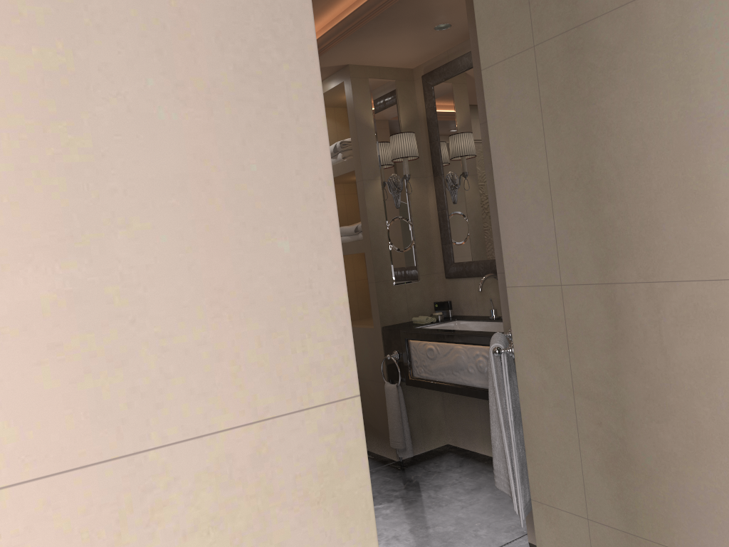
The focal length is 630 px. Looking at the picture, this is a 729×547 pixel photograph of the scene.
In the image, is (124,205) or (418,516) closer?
(124,205)

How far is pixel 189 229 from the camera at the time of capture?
553 mm

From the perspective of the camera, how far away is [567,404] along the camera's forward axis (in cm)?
171

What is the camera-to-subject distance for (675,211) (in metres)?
1.39

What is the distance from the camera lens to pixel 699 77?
1.31m

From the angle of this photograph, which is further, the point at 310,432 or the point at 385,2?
the point at 385,2

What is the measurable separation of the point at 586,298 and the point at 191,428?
129cm

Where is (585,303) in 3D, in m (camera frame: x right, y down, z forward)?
(0.57, 0.08, 1.62)

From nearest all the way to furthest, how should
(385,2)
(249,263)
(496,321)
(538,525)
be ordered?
1. (249,263)
2. (538,525)
3. (385,2)
4. (496,321)

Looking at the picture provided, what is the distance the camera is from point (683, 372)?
55.7 inches

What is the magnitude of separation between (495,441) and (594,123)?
1.28m

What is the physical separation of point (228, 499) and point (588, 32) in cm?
140

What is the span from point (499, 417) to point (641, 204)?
3.22ft

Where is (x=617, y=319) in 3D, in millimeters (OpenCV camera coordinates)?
(619, 112, 1544)

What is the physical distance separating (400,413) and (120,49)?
340cm

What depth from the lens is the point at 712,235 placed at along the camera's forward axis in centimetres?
132

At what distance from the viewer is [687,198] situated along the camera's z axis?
4.46 ft

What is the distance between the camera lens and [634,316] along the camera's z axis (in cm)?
150

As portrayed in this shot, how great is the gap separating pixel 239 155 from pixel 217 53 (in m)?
0.09

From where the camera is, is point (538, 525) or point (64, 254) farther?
point (538, 525)

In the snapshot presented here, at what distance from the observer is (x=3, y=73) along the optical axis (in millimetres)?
482

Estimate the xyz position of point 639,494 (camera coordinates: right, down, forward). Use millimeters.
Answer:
(675, 542, 1548)

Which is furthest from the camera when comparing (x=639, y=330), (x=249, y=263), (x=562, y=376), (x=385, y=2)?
(x=385, y=2)
